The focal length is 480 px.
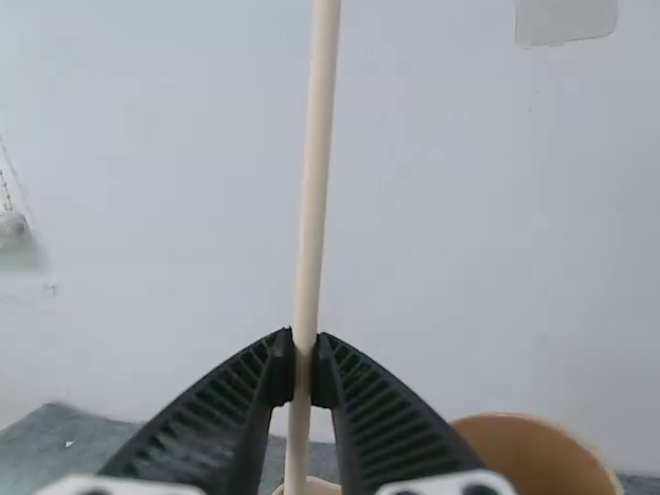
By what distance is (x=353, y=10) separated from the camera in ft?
1.06

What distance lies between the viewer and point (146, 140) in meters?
0.41

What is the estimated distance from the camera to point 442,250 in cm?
37.3

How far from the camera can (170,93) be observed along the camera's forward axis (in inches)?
15.28

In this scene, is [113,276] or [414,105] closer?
[414,105]

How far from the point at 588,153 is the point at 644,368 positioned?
0.17 m

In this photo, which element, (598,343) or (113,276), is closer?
(598,343)

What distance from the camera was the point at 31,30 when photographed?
0.40 m

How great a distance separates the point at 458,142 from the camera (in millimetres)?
337

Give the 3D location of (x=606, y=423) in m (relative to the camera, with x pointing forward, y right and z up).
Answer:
(0.386, 0.219, -0.139)

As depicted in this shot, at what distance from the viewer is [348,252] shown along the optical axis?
401mm

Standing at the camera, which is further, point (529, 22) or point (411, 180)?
point (411, 180)

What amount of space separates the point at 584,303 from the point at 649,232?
6.6 cm

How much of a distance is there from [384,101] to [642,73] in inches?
6.21

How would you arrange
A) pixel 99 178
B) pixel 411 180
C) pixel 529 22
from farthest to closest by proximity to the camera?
pixel 99 178, pixel 411 180, pixel 529 22

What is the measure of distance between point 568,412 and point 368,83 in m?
0.30

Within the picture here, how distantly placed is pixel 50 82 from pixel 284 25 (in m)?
0.23

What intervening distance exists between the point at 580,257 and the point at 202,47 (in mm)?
316

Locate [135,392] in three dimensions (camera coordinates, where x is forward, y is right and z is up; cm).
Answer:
(56.7, -22.9, -17.1)

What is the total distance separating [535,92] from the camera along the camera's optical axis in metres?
0.31

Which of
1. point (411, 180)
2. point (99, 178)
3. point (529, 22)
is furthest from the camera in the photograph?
point (99, 178)

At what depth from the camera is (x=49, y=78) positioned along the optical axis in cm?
41.6

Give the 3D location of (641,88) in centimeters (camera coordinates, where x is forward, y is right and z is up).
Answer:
(29.3, 18.8, 9.6)
